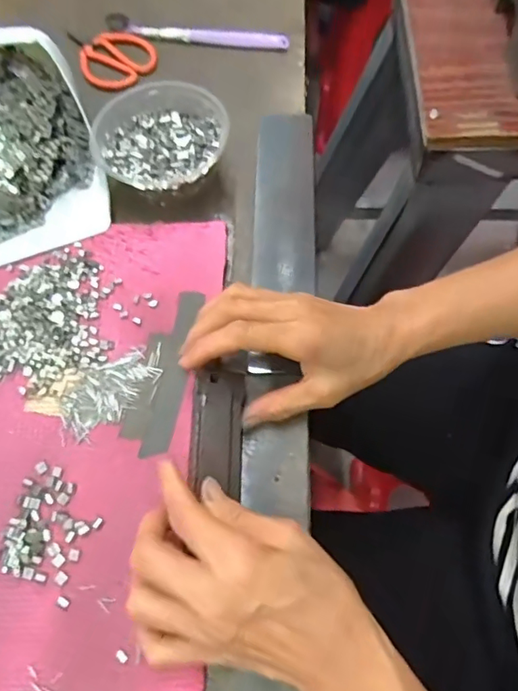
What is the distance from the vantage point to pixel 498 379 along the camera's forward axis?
0.557 meters

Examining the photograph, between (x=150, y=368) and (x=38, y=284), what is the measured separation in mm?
113

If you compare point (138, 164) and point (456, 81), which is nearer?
point (138, 164)

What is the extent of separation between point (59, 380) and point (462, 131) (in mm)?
433

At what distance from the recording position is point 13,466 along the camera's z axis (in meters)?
0.344

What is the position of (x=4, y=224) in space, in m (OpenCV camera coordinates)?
(-0.206, -0.098, 0.423)

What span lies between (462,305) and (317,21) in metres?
1.077

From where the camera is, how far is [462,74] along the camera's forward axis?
53.7 centimetres

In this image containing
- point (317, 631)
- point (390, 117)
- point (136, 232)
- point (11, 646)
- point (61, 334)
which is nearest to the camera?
point (317, 631)

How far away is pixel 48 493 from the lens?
33.4cm

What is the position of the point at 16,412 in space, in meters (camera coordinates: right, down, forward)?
(-0.167, 0.046, 0.360)

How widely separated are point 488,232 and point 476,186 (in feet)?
2.250

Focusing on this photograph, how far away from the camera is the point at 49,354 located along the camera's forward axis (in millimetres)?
374

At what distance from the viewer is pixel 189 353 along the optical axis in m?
0.332

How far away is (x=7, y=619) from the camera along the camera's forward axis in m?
0.309

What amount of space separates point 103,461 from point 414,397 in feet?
1.172

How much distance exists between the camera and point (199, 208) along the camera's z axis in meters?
0.434

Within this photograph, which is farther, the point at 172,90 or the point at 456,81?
the point at 456,81

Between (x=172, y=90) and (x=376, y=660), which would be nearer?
(x=376, y=660)

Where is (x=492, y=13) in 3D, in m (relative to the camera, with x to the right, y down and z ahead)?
(0.259, -0.369, 0.579)

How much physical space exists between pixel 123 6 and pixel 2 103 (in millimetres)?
267

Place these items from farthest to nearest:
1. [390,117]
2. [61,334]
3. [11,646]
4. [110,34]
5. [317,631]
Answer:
[390,117], [110,34], [61,334], [11,646], [317,631]

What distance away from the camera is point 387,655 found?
257 millimetres
